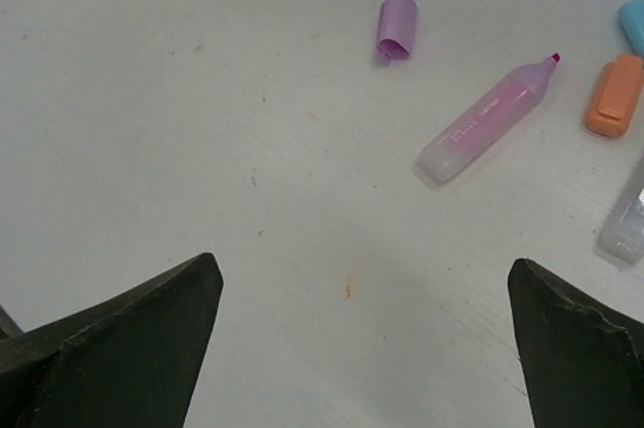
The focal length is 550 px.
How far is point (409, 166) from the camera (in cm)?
31.8
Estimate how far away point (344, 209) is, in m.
0.315
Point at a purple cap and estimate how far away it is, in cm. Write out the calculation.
Pixel: (395, 36)
Edge pixels: (380, 22), (414, 26)
Apparent size = √((414 - 380)² + (26 - 22)²) = 34 px
Actual size ≈ 2.2 cm
Depth = focal length × actual size / apparent size = 550 × 2.2 / 34 = 35.6 cm
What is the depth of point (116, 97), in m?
0.367
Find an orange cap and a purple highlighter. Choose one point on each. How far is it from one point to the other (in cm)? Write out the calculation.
Orange cap: pixel (622, 81), depth ≈ 29.7 cm
Purple highlighter: pixel (498, 111), depth ≈ 30.6 cm
Gap across the image ≈ 6.8 cm
Depth gap = 30.6 - 29.7 = 0.9 cm
Distance = √(gap across the image² + depth gap²) = √(6.8² + 0.9²) = 6.9 cm
